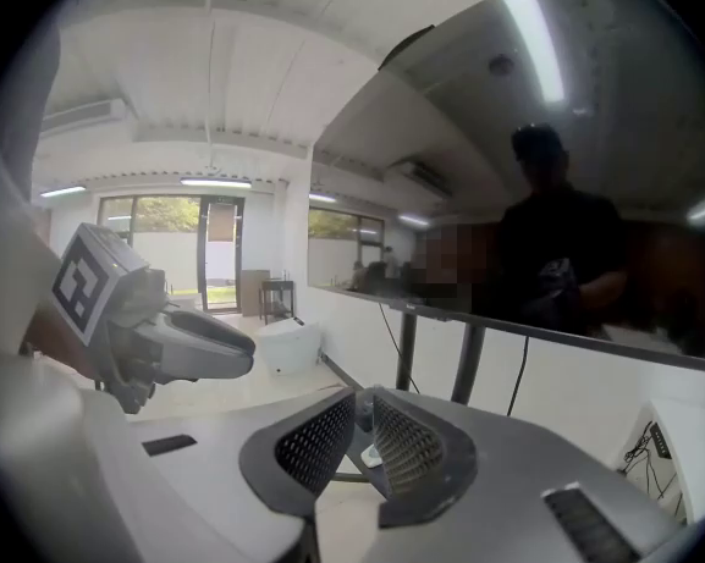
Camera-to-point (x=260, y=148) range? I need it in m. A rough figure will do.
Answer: 2.3 meters
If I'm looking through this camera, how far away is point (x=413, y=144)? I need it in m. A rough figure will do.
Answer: 0.3 meters
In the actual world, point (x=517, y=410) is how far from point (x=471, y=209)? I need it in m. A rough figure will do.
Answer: 0.9 meters
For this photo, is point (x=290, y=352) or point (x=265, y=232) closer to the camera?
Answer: point (x=290, y=352)
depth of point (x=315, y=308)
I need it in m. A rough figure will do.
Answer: 2.3 meters
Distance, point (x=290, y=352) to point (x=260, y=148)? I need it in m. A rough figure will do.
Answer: 2.9 meters
